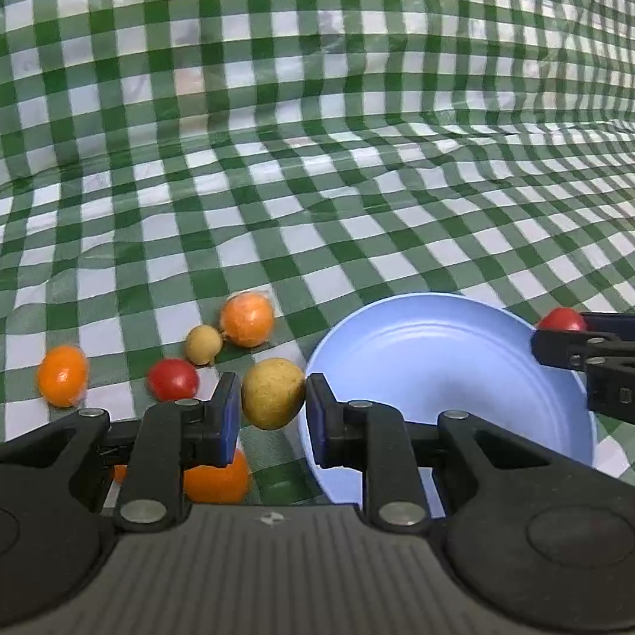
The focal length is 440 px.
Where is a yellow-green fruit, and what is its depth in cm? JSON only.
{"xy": [272, 390], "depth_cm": 14.2}
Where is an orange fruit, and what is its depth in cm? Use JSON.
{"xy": [62, 372], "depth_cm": 25.7}
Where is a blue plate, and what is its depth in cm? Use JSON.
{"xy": [427, 356], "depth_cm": 29.8}
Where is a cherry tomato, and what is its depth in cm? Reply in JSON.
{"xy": [174, 379], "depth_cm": 27.3}
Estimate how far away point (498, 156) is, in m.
0.526
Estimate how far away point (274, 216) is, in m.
0.425
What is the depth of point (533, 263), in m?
0.386
